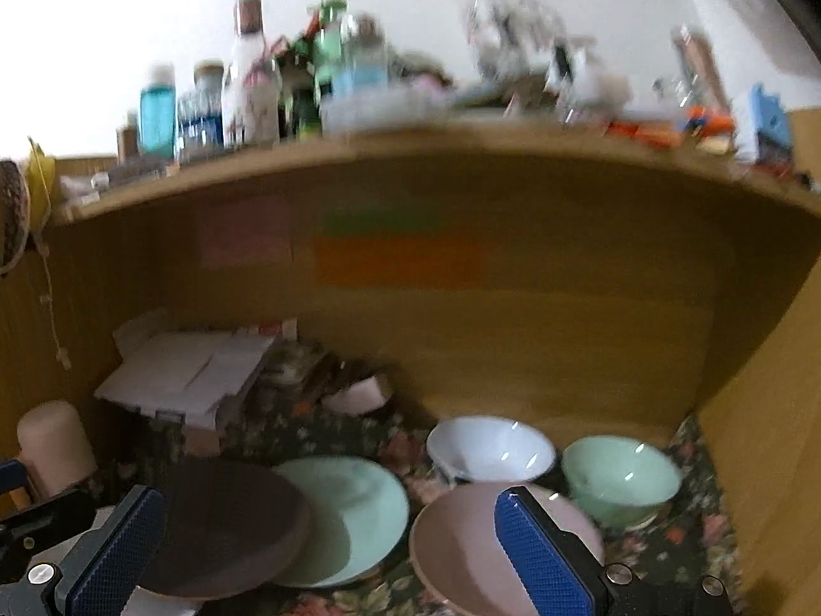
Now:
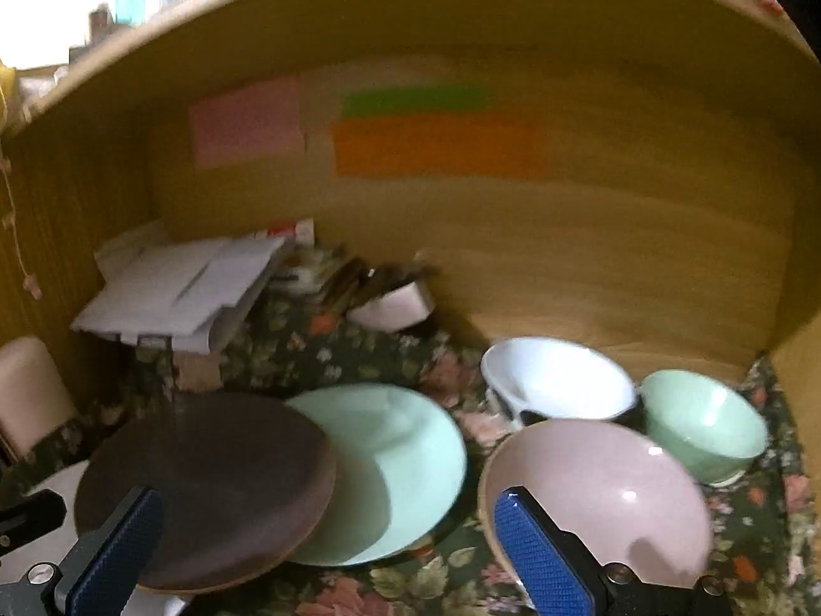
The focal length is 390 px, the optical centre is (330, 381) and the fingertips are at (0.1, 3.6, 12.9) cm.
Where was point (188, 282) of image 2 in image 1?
[197, 370]
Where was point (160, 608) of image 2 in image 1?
[173, 614]
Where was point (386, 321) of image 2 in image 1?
[352, 407]
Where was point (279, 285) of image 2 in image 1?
[268, 377]
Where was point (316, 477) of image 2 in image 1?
[294, 524]
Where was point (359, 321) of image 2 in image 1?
[330, 407]
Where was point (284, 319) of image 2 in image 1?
[272, 404]
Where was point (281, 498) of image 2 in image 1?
[267, 537]
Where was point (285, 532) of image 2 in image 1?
[271, 561]
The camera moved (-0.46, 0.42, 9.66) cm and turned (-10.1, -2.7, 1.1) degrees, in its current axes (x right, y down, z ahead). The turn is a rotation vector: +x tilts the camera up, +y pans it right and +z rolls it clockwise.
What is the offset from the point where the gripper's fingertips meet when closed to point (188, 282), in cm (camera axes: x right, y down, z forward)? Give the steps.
Same point in image 1: (197, 370)
Lens distortion: too large to triangulate
Depth ≈ 32.1 cm
Right of the camera ≈ -12.5 cm
Down from the camera ≈ -8.7 cm
Offset = (right, down, depth) − fingertips = (-12.5, -8.7, 32.1) − (0.1, 3.6, 12.9) = (-12.6, -12.3, 19.2) cm
Between the fingers? no
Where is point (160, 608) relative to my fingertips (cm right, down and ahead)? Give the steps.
Same point in image 1: (173, 614)
Lens distortion: too large to triangulate
Depth ≈ 19.3 cm
Right of the camera ≈ -10.4 cm
Down from the camera ≈ 13.9 cm
Offset = (right, down, depth) − fingertips = (-10.4, 13.9, 19.3) − (0.1, 3.6, 12.9) = (-10.5, 10.3, 6.4) cm
Between the fingers? no
